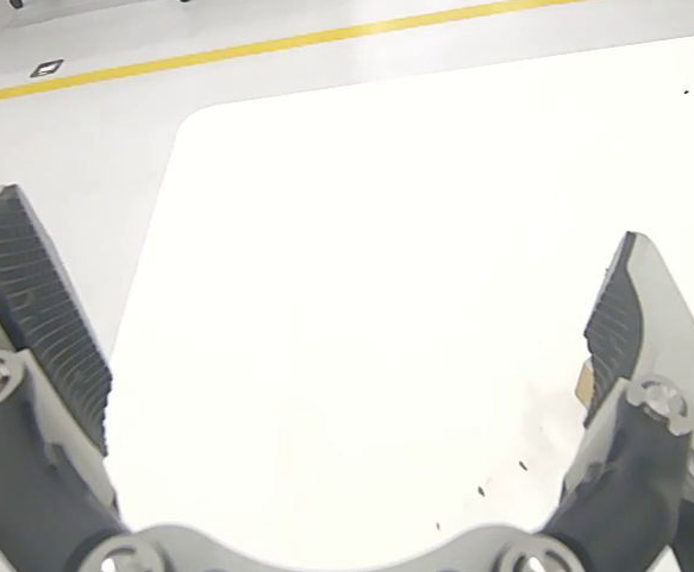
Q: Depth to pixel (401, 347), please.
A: 32.8 cm.
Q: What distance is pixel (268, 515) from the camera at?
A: 28.8 cm.
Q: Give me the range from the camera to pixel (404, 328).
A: 33.5 cm.
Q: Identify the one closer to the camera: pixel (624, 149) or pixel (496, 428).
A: Pixel (496, 428).
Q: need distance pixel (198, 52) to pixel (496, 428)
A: 217.0 cm.
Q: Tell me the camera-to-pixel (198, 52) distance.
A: 211.5 cm.
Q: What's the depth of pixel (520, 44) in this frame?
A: 180.9 cm.
